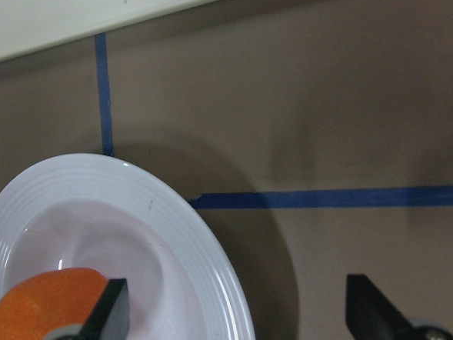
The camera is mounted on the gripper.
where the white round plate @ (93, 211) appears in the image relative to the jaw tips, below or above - above
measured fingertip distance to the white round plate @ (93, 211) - 0.119 meters
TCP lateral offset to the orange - left 0.101 meters
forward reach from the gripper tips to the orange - 0.043 meters
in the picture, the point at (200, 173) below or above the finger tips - above
